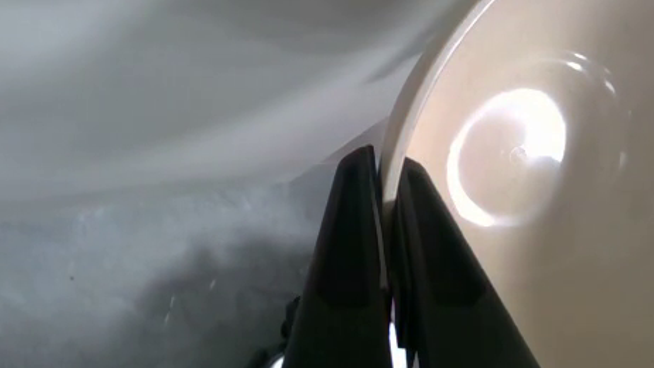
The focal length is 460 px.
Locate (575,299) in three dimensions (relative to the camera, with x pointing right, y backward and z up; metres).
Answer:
(0.090, -0.163, -0.042)

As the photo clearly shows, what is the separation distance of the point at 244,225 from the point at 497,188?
0.632m

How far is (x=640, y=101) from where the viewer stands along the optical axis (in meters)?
0.156

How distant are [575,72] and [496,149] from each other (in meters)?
0.037

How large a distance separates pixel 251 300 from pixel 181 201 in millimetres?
193

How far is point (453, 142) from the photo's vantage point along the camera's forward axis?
152 millimetres

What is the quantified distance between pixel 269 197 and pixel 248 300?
17.2cm

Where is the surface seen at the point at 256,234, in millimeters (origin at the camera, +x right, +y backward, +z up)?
(-114, -769, -83)

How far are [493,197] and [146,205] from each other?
0.637m

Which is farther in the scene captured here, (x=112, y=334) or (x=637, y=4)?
(x=112, y=334)

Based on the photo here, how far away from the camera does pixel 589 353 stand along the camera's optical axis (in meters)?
0.153

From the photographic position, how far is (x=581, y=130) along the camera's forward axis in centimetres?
16.4

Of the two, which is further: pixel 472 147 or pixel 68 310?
pixel 68 310

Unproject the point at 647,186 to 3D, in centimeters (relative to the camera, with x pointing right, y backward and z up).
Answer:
(11.6, -16.2, -0.1)

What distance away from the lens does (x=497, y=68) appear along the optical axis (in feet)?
0.472

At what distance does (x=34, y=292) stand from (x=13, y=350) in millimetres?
77

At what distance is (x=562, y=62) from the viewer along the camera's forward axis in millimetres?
152

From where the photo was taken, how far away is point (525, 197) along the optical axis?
169 millimetres

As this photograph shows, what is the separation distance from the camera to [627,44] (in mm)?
147

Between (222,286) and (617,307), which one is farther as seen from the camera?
(222,286)

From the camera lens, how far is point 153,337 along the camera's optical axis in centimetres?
69.0
